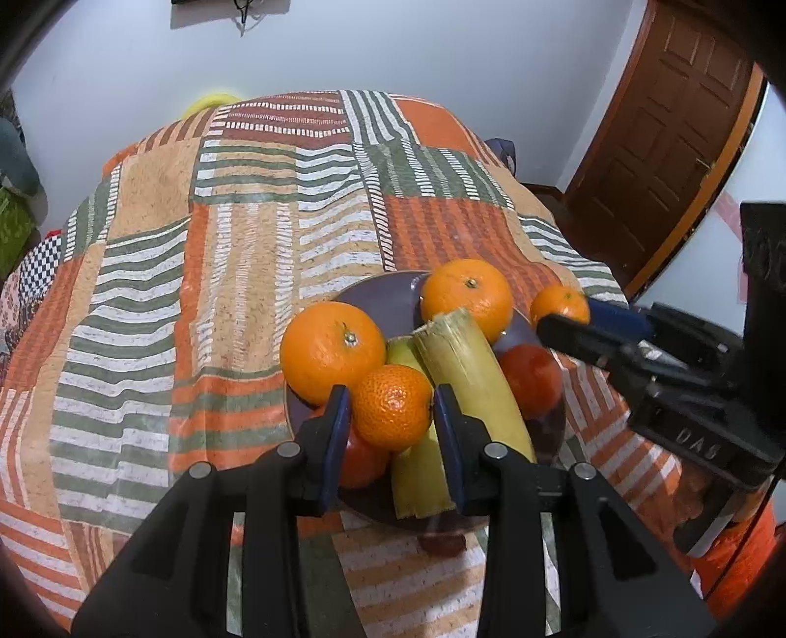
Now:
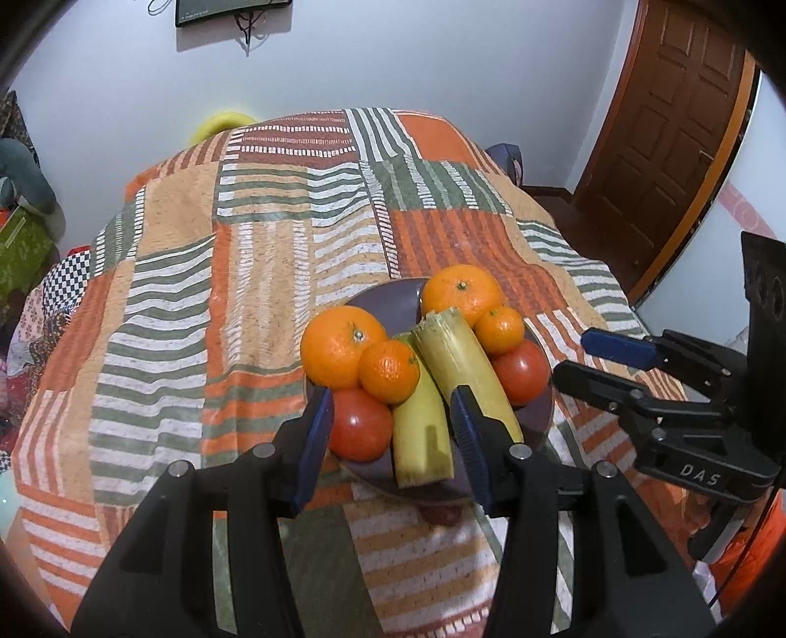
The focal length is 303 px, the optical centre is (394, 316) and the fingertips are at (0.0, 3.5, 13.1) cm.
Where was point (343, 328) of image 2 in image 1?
[332, 328]
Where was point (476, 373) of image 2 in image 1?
[489, 386]
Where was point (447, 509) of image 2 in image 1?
[450, 539]
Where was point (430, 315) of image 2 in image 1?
[438, 317]
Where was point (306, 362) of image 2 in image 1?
[287, 367]
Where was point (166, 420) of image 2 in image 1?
[129, 430]
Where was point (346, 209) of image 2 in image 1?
[337, 192]
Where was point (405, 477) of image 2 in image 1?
[404, 506]
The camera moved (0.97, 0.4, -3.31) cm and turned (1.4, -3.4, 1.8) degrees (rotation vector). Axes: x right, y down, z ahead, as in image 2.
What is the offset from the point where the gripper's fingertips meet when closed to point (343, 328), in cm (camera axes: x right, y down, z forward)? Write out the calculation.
In image 1: (332, 328)
Lens distortion: small
With the camera's turn undone = (332, 328) rotated by (-1.4, 3.4, -1.8) degrees = (351, 337)
Shift in y = 337 - 328 = 9 px, too small to triangulate
Depth ≈ 19.4 cm
Right of the camera = (x - centre x) × depth / focal length = (343 - 394) × 19.4 / 303 = -3.3 cm
Down from the camera = (y - centre y) × depth / focal length = (328 - 316) × 19.4 / 303 = 0.8 cm
Offset = (right, down, depth) - fingertips = (-3.3, 0.8, 19.4) - (0.0, 3.5, 13.1) = (-3.3, -2.7, 6.3) cm
If I closed now, would that point be between the fingertips? no
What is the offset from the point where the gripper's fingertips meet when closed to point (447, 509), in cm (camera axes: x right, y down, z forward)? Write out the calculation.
In image 1: (450, 539)
Lens distortion: too large to triangulate
Depth ≈ 16.1 cm
Right of the camera ≈ 3.3 cm
Down from the camera ≈ 12.2 cm
Offset = (right, down, depth) - fingertips = (3.3, 12.2, 16.1) - (0.0, 3.5, 13.1) = (3.3, 8.7, 3.0) cm
If I closed now, would that point be between the fingertips? no
